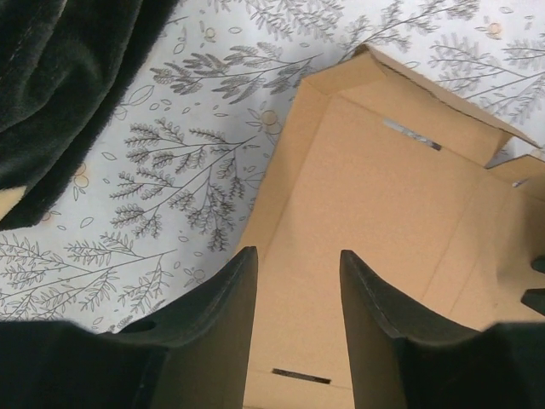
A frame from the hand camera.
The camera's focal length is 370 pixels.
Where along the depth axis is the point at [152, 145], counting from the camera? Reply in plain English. Around 10.3 in.
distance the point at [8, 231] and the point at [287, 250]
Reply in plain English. Around 7.8 in, point to point.
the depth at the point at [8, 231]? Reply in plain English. 10.9 in or so.
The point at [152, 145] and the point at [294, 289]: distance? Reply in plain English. Best guess: 5.6 in.
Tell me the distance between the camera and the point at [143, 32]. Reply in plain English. 9.7 in.
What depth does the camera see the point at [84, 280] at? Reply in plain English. Somewhere near 11.1 in.
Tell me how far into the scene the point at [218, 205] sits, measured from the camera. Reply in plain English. Approximately 10.6 in.
